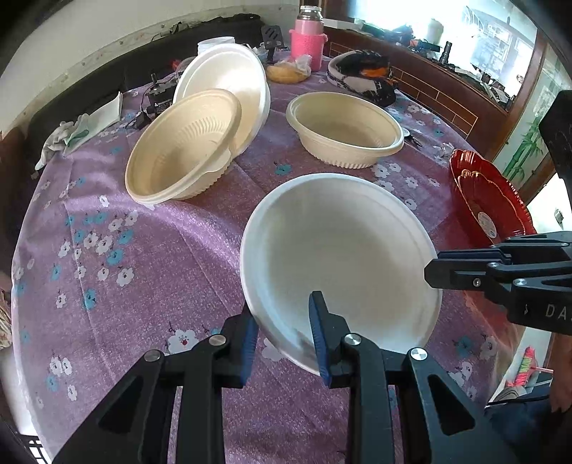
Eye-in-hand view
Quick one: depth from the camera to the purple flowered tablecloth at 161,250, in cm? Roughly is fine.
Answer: 18 centimeters.
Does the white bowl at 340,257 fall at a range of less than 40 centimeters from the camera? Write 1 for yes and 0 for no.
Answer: 1
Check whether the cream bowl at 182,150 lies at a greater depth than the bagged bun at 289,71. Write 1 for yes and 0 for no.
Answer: 0
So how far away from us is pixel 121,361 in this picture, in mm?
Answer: 128 millimeters.
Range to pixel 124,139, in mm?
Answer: 283 millimeters.
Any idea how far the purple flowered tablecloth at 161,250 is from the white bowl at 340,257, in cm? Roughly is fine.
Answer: 16 centimeters.
